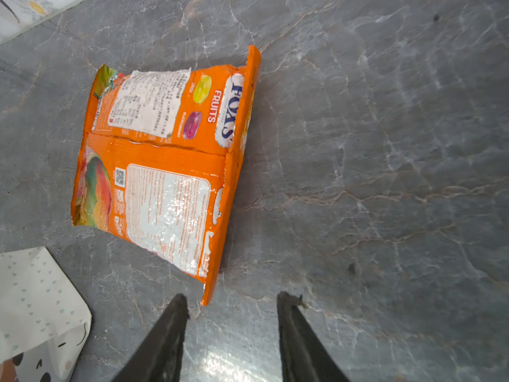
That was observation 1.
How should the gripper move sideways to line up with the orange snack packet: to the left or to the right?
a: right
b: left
b
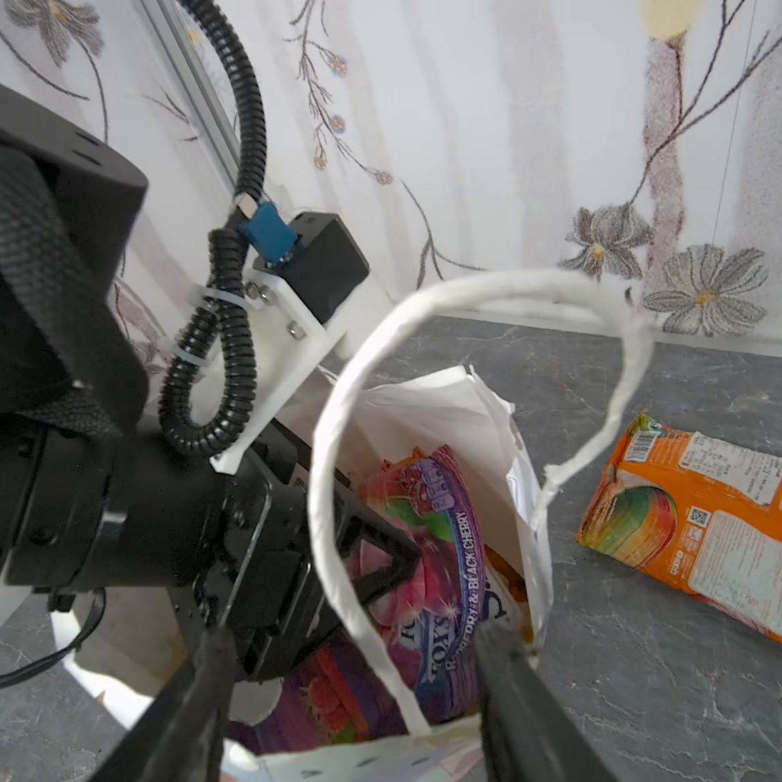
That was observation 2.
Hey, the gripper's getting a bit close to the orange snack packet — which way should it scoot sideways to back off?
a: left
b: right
a
